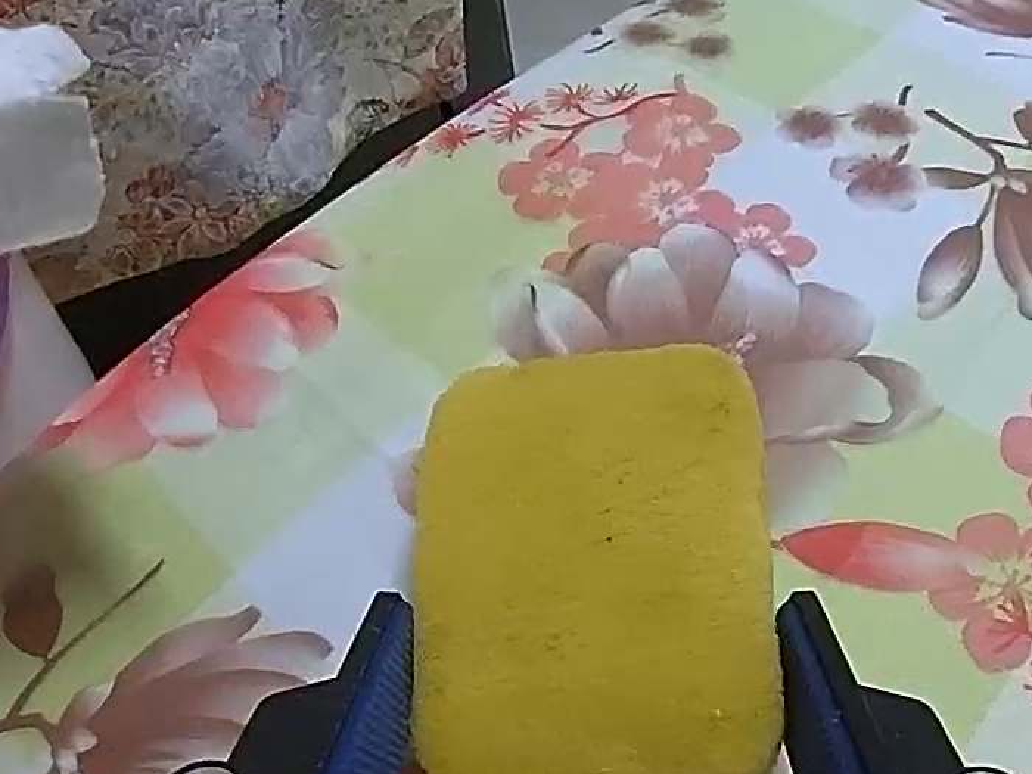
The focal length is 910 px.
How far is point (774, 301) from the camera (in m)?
0.184
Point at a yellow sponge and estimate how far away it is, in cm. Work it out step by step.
Location: (593, 537)
Edges: (414, 589), (768, 578)
Span in the image = sqrt((768 - 414)**2 + (589 - 578)**2) = 354 px
Physical span ~ 4.7 cm
Depth = focal length * physical span / span in the image = 910 * 4.7 / 354 = 12.1 cm
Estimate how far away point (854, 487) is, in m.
0.157
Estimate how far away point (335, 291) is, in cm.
19.4
